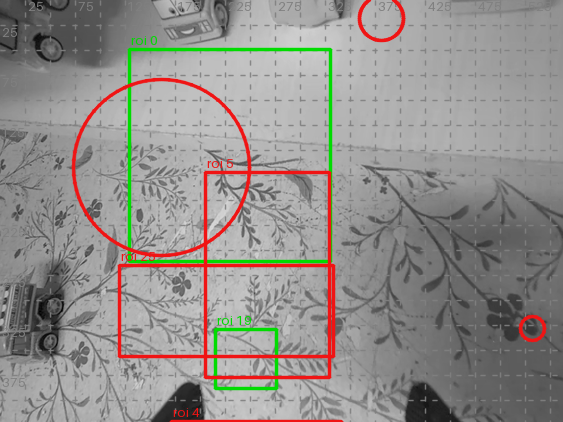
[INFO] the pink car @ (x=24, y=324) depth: 24.7 cm.
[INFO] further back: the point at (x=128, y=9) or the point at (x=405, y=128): The point at (x=128, y=9).
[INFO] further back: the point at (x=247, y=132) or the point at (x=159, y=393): The point at (x=159, y=393).
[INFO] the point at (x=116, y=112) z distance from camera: 19.2 cm.
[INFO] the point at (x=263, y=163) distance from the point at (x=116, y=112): 8.4 cm.
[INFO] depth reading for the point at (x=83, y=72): 21.5 cm.
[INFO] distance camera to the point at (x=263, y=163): 22.3 cm.
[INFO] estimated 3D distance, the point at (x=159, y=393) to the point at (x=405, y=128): 19.6 cm.
